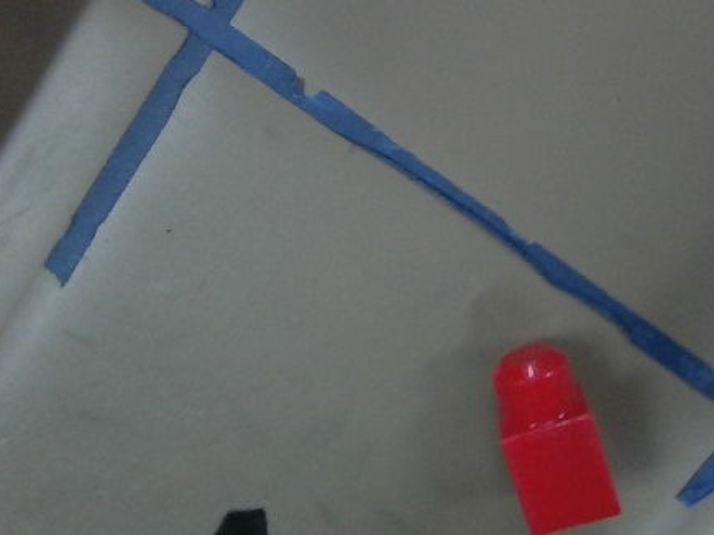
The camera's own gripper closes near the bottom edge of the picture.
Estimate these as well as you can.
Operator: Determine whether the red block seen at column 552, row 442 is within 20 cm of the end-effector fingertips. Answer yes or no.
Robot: Yes.
